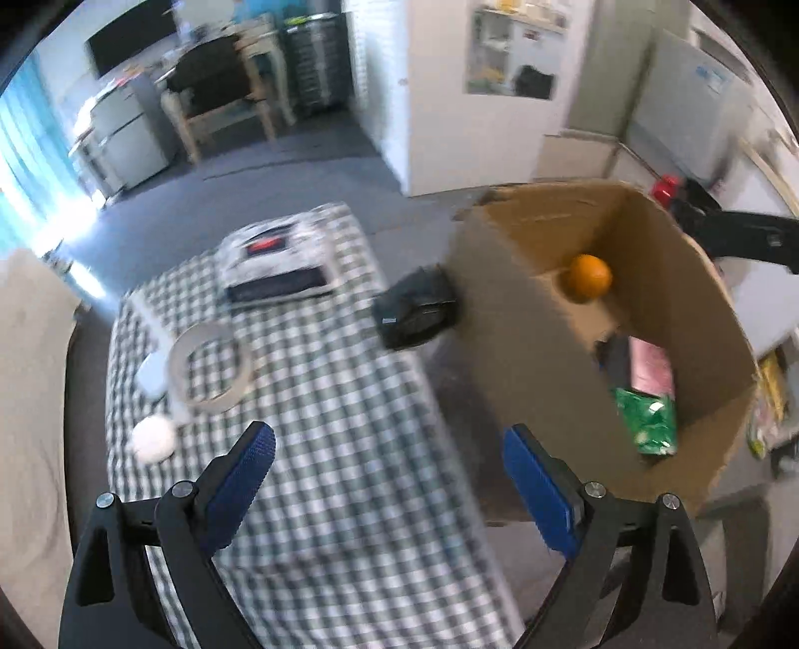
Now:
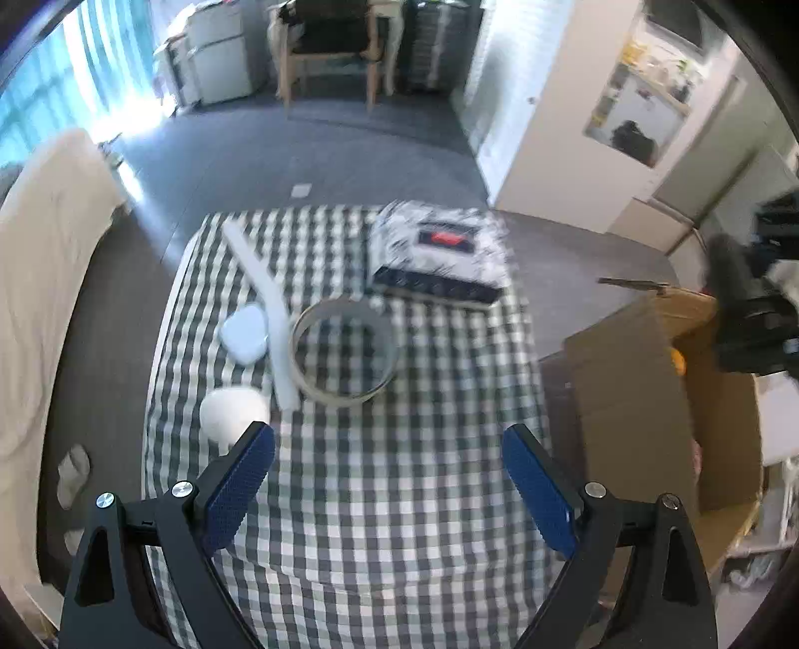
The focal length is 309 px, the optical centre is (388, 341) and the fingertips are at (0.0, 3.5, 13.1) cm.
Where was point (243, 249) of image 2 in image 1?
[144, 312]
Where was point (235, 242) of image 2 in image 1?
[140, 308]
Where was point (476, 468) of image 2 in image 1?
[344, 439]
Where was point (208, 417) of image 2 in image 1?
[135, 444]
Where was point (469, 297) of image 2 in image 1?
[304, 286]
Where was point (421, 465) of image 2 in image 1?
[289, 446]
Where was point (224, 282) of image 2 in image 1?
[137, 342]
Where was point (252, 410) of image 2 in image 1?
[162, 432]
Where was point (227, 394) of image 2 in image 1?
[143, 424]
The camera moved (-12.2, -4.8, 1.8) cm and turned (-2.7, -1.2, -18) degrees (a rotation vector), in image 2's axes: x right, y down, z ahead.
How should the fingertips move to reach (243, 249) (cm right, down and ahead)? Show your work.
In image 1: (144, 312)
Lens distortion: too large to triangulate
Depth by eye ≈ 28.4 cm
Right of the camera ≈ -15.0 cm
Down from the camera ≈ -9.5 cm
Offset = (right, down, depth) − fingertips = (-15.0, -9.5, 28.4) − (0.0, 3.5, 13.1) = (-15.0, -13.0, 15.3) cm
Between the fingers? no
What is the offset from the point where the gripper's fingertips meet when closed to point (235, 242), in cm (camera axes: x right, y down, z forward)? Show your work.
In image 1: (140, 308)
Lens distortion: too large to triangulate
Depth by eye ≈ 28.6 cm
Right of the camera ≈ -16.2 cm
Down from the camera ≈ -10.5 cm
Offset = (right, down, depth) − fingertips = (-16.2, -10.5, 28.6) − (0.0, 3.5, 13.1) = (-16.2, -14.0, 15.5) cm
Between the fingers? no
